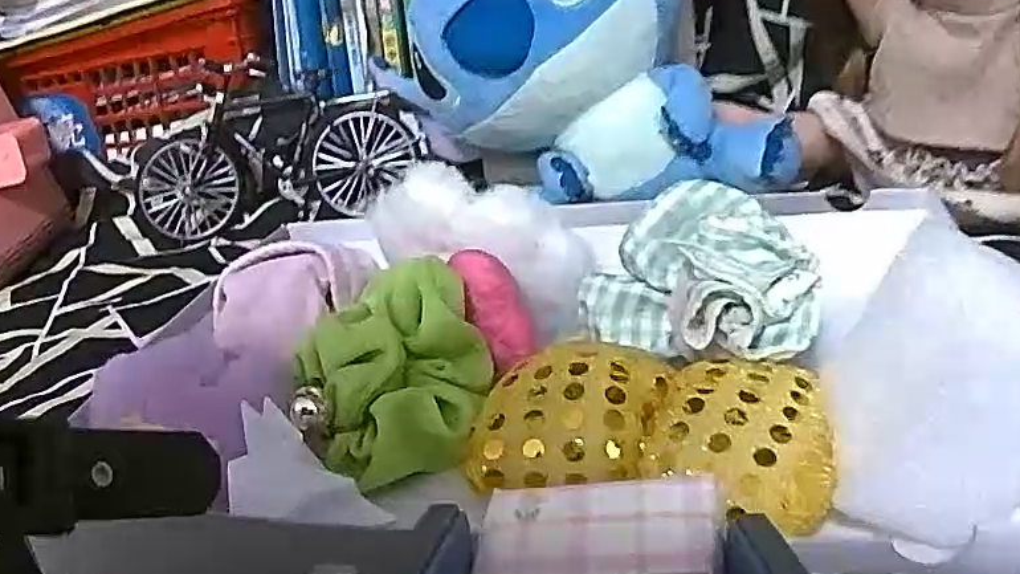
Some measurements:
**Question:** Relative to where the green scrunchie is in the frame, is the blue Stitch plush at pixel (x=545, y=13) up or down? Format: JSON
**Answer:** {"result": "up"}

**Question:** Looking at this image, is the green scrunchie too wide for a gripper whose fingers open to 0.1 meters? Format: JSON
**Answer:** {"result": false}

